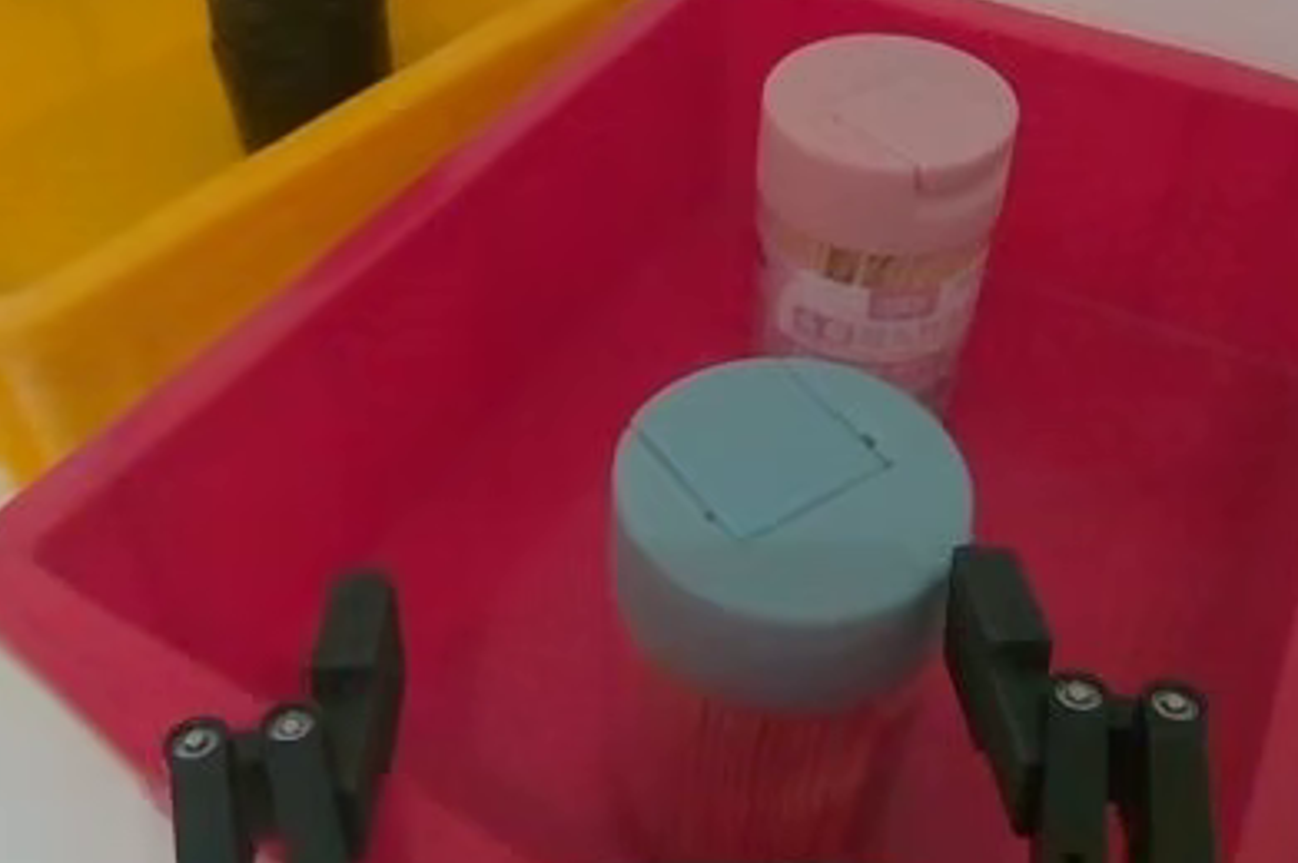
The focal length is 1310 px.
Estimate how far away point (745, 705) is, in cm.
17.3
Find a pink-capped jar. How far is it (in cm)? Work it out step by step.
Pixel: (884, 147)
Edges: (757, 180), (988, 241)
Apparent size = √((988 - 757)² + (241 - 180)²) = 239 px
Actual size ≈ 4.6 cm
Distance = focal length × actual size / apparent size = 1310 × 4.6 / 239 = 25.2 cm
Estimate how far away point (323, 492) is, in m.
0.247
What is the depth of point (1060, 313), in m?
0.323
